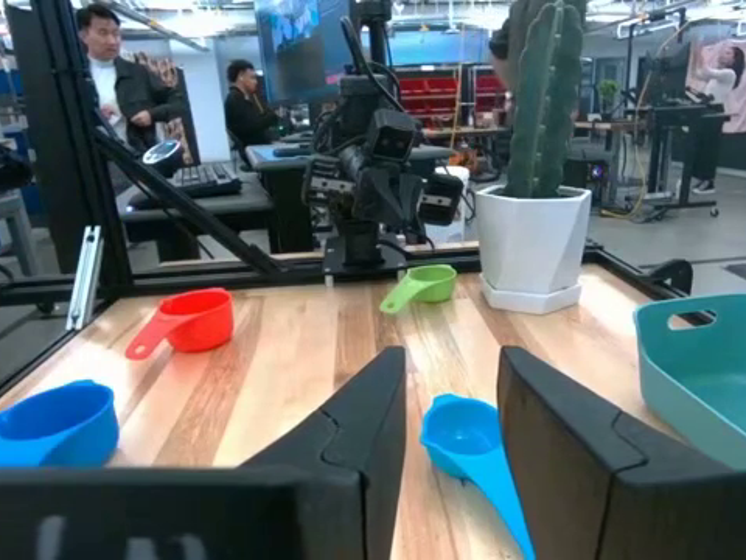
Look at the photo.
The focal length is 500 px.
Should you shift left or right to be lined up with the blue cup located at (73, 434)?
Left, as far as I can tell.
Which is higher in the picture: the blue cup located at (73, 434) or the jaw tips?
In the picture, the jaw tips appear higher than the blue cup located at (73, 434).
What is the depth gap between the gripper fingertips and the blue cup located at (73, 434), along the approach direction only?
20.2 centimeters or so.
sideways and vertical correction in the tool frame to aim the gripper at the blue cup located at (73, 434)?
The gripper should go 25.2 centimeters to the left and 17.5 centimeters down.
